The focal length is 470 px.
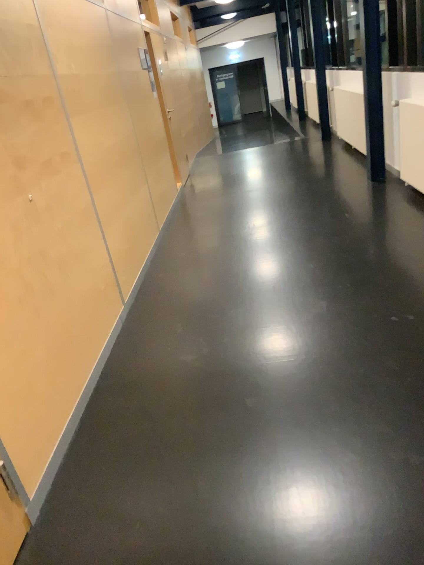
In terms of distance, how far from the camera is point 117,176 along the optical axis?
3496 mm

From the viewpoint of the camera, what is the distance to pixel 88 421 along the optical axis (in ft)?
7.36

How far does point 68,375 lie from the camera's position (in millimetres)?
2209

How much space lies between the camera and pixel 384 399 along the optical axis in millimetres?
1990

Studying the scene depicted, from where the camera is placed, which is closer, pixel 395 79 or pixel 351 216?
pixel 351 216

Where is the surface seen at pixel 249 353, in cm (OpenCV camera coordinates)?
(21, 41, 251)

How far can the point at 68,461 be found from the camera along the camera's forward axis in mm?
2016

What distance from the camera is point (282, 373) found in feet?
7.54

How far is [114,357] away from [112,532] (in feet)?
3.86

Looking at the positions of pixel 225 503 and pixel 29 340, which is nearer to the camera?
pixel 225 503

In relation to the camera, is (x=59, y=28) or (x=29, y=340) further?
(x=59, y=28)

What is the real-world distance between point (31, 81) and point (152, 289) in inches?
66.4

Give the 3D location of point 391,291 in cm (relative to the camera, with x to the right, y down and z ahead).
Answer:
(108, 9, 281)

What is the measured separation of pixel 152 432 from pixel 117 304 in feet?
3.93

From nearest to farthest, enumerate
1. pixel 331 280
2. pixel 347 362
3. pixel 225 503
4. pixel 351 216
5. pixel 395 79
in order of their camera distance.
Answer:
pixel 225 503, pixel 347 362, pixel 331 280, pixel 351 216, pixel 395 79

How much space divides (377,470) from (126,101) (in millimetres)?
3622

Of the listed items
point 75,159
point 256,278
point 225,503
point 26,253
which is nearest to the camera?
point 225,503

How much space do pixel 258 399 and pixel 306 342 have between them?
503 millimetres

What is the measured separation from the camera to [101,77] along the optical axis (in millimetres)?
3477

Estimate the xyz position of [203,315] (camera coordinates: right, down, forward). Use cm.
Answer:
(-5, 25, 300)

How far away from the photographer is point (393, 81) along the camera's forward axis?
4.48 metres

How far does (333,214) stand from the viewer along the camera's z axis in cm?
430

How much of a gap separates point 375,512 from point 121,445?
107 cm
